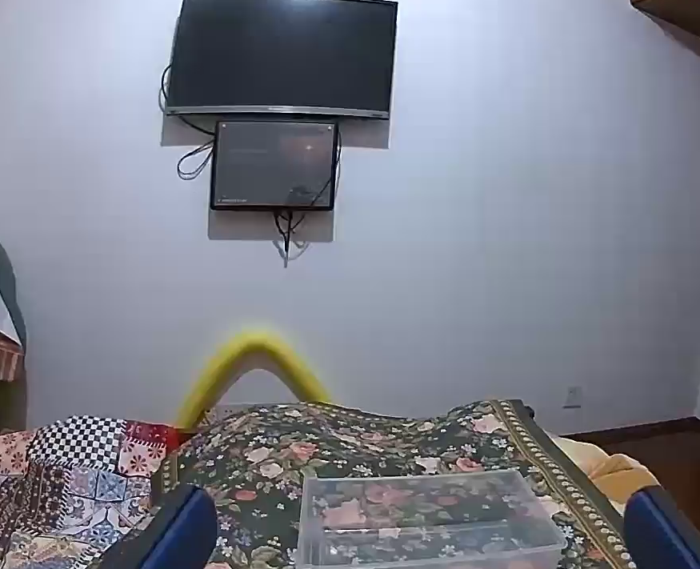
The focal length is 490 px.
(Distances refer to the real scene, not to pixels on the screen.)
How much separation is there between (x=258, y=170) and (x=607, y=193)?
133.9cm

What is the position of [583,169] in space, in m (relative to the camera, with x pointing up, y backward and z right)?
(0.477, -1.737, 0.893)

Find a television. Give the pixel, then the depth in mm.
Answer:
(282, 56), 1467 mm

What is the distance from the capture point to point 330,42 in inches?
58.40

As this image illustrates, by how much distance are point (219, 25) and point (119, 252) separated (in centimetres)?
80.8

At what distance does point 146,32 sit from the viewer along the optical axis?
1.456 m

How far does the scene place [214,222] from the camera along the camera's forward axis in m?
1.574

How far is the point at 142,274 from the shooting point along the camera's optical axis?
1.554 metres

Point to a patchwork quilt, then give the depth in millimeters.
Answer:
(46, 504), 795 millimeters

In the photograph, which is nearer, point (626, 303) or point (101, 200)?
point (101, 200)

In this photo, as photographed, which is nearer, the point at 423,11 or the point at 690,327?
the point at 423,11

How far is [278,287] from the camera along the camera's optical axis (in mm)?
1629

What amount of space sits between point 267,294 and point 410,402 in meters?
0.648

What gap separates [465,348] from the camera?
1.756 meters

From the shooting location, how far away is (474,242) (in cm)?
171.2

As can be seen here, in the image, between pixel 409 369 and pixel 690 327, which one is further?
pixel 690 327

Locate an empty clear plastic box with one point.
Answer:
[422,540]

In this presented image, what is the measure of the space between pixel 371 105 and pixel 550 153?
709mm

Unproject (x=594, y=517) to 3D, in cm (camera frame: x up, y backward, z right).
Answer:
(-28.4, -50.2, 29.8)

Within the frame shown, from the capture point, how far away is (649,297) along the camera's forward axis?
73.22 inches
